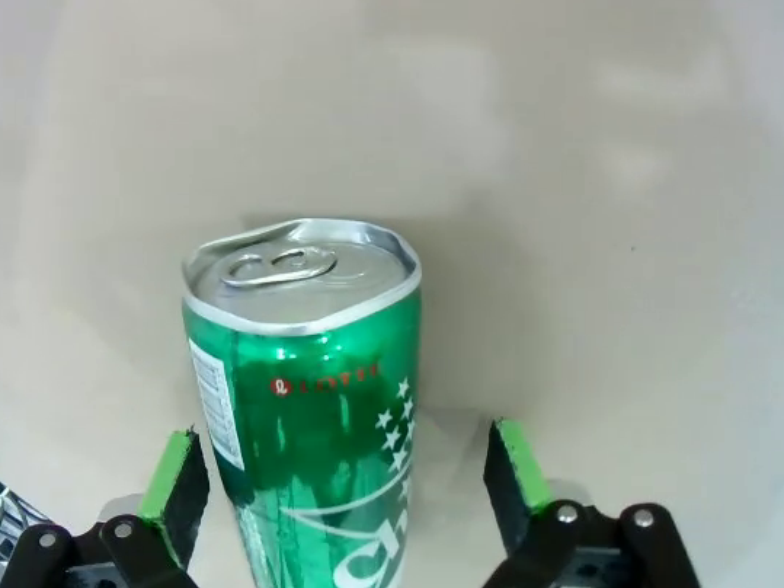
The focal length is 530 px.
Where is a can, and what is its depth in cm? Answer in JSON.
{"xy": [301, 309], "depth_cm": 11.0}
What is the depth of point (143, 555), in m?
0.086
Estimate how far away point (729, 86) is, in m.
0.096
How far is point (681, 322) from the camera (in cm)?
12.4
